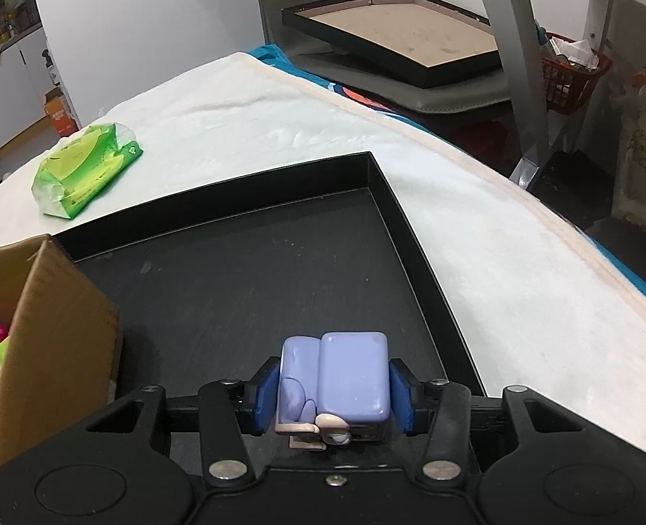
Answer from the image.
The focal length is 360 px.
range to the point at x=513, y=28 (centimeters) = 27.7
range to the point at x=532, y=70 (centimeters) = 33.4
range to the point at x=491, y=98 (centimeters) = 46.9
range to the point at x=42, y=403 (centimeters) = 11.3
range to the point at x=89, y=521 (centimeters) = 3.6
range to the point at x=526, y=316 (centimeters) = 19.6
